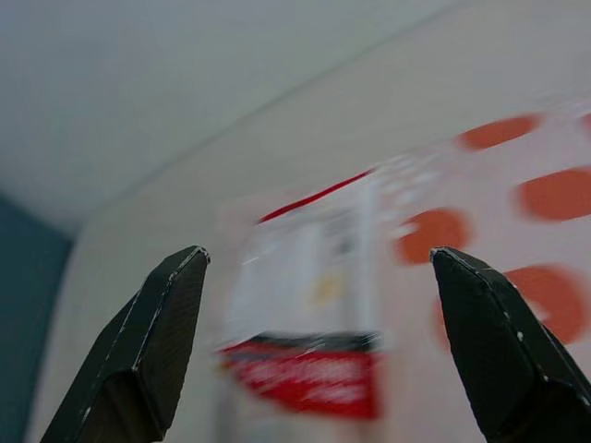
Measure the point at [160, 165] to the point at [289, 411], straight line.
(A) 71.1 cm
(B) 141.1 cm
A
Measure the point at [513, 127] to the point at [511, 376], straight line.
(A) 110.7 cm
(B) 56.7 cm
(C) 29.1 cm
C
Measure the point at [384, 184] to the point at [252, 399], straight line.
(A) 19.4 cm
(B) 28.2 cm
A
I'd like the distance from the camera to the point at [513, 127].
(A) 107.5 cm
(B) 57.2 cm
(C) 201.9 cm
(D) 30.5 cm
D
